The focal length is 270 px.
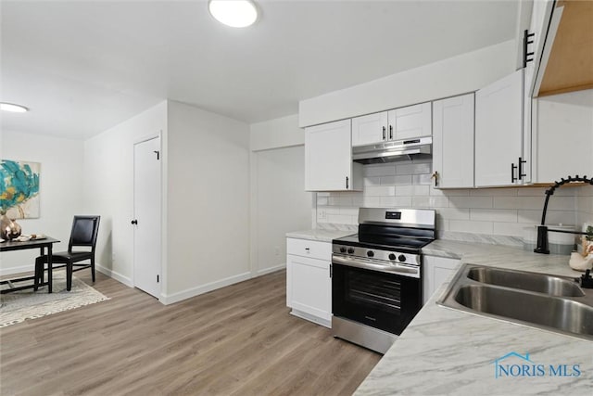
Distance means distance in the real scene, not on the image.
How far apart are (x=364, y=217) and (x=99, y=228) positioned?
4676 millimetres

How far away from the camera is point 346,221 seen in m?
3.19

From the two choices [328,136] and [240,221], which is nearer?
[328,136]

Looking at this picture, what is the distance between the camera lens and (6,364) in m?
2.14

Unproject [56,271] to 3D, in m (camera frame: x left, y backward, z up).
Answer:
(4.17, -4.73, -1.27)

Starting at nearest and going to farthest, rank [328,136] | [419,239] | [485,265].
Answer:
[485,265], [419,239], [328,136]

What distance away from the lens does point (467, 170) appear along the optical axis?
84.4 inches

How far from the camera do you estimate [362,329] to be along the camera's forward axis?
233 cm

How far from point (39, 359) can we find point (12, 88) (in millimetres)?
2755

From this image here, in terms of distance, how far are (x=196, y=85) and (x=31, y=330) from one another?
294cm

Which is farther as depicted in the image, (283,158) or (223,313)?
(283,158)

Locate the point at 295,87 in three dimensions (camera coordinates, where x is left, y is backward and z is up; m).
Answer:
(0.01, -2.89, 1.17)

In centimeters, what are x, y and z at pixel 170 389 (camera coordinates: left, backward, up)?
(86, -186, -131)

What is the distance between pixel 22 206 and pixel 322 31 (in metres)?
5.86

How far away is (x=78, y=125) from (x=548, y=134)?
228 inches

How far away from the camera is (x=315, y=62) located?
2.38 meters

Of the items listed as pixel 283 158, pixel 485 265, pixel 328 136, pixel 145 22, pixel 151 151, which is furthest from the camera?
pixel 283 158

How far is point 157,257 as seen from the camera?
3443 millimetres

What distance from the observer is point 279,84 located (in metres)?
2.84

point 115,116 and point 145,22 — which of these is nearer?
point 145,22

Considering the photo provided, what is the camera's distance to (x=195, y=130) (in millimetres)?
3605

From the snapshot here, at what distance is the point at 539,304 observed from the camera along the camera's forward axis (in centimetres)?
108

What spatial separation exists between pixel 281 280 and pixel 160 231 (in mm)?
1919
